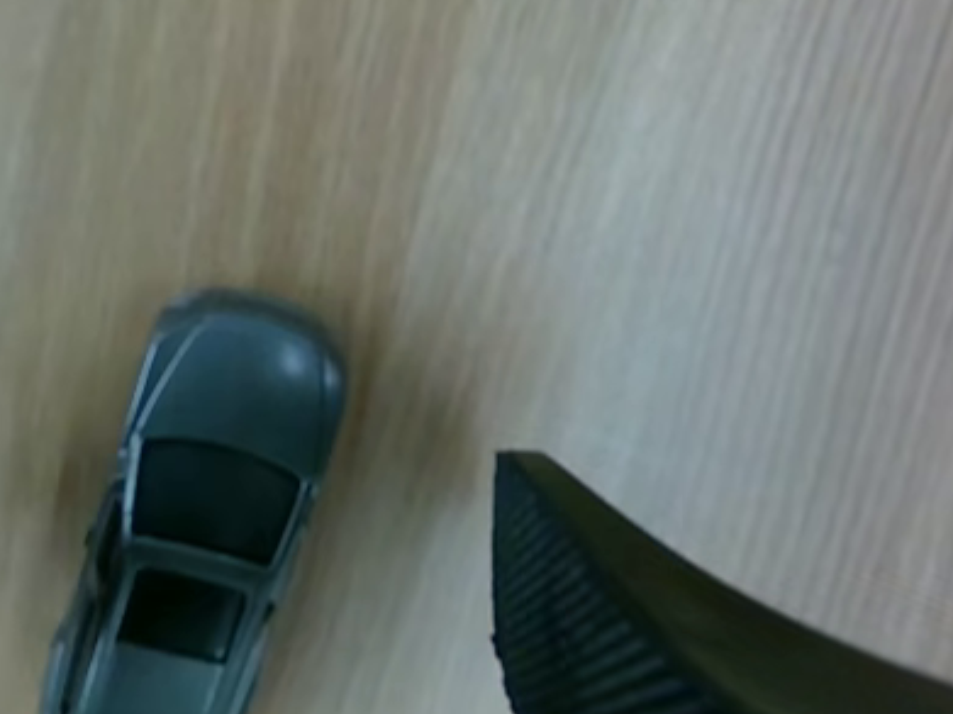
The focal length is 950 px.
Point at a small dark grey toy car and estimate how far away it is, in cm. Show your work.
Pixel: (237, 403)
Endpoints: (98, 516), (286, 577)
Span in pixels = √((286 − 98)² + (577 − 516)²) = 198 px
Physical span ≈ 2.5 cm
Distance = focal length × physical span ÷ span in pixels = 950 × 2.5 ÷ 198 = 12.0 cm
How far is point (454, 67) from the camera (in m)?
0.128
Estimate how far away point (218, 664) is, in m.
0.115
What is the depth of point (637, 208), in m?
0.132
